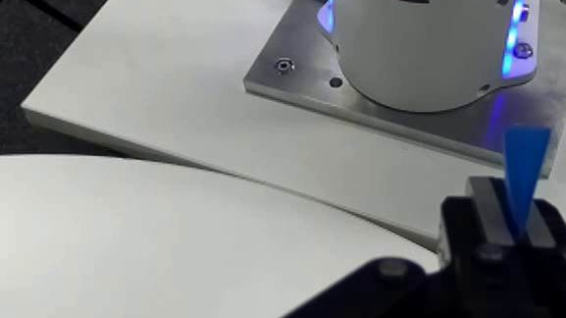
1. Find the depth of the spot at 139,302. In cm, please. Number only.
46.5
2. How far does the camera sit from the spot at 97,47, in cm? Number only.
61.3
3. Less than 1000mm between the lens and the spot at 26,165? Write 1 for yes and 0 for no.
1
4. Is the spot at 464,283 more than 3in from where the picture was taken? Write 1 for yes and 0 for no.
1
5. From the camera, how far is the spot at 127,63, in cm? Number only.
59.7
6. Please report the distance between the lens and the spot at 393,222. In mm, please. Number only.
475
